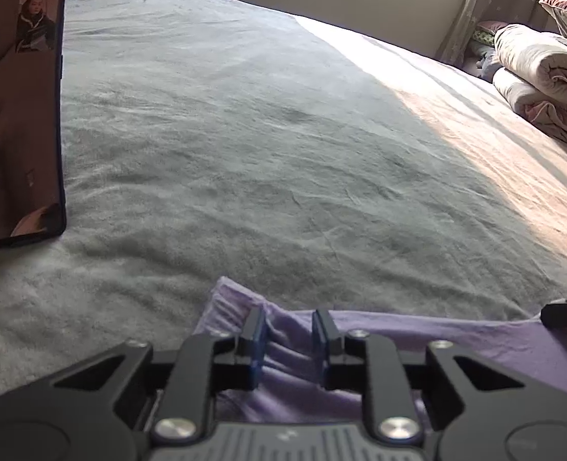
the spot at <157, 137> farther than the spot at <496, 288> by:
41 millimeters
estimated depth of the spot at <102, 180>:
233 millimeters
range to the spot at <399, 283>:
228 millimeters
